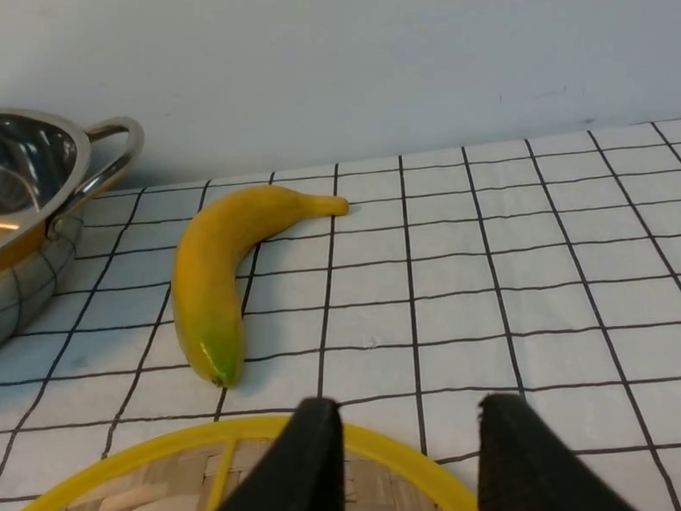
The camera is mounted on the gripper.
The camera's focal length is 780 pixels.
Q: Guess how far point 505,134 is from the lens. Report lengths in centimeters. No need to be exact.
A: 58 centimeters
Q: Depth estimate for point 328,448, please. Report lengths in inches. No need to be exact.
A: 4 inches
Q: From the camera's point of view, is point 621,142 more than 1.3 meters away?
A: No
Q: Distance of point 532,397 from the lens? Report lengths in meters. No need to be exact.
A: 0.35 meters
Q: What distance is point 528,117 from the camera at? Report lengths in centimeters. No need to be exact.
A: 57 centimeters
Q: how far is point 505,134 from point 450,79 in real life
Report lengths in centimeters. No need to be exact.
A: 6 centimeters
